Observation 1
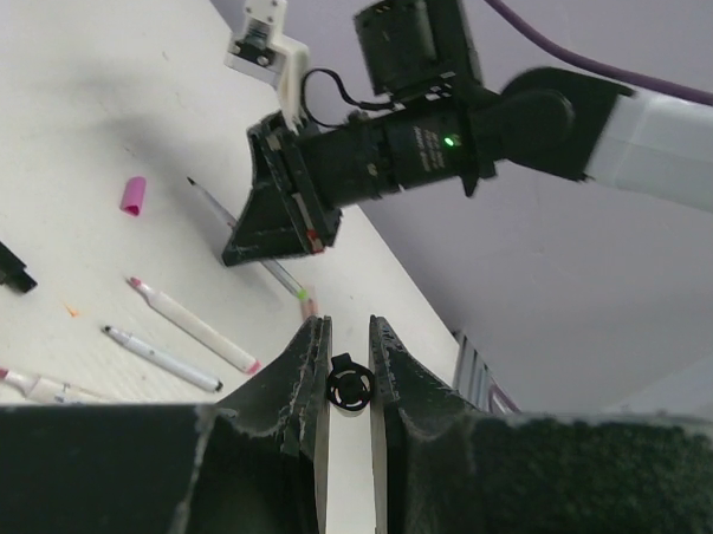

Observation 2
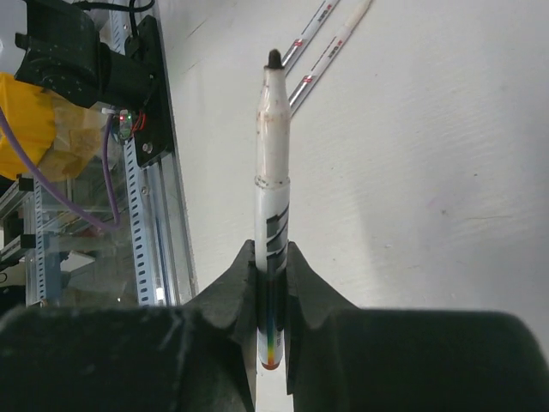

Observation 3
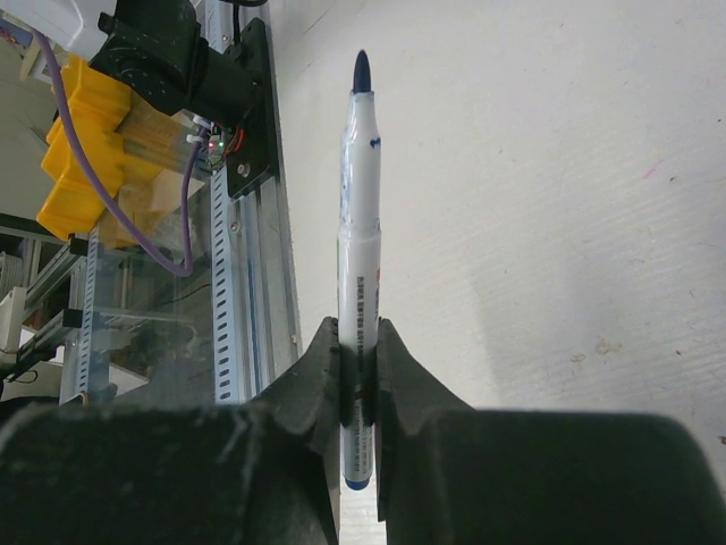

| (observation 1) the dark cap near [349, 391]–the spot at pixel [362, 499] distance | 301 millimetres |
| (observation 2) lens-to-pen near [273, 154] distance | 85 millimetres |
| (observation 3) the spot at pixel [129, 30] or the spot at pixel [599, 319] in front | The spot at pixel [599, 319] |
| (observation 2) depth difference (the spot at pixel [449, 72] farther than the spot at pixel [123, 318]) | 181 millimetres |
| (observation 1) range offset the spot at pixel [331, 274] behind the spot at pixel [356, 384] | 379 millimetres |
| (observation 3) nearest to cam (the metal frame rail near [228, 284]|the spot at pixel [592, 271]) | The spot at pixel [592, 271] |
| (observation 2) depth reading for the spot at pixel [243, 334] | 72 millimetres |
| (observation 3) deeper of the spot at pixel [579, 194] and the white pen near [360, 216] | The spot at pixel [579, 194] |
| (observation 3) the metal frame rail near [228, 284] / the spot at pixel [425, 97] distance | 247 millimetres |
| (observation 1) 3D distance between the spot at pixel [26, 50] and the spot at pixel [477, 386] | 627 millimetres |
